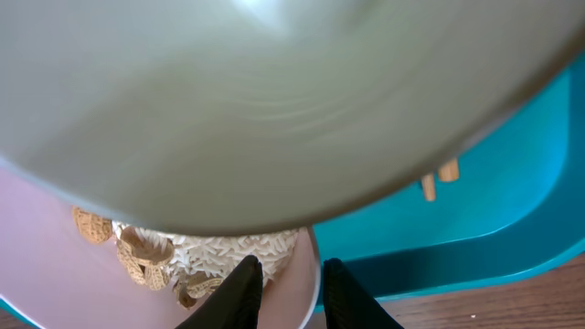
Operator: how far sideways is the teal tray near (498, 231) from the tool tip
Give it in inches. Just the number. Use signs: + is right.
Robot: +3.6
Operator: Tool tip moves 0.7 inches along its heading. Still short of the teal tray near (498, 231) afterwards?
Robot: Yes.
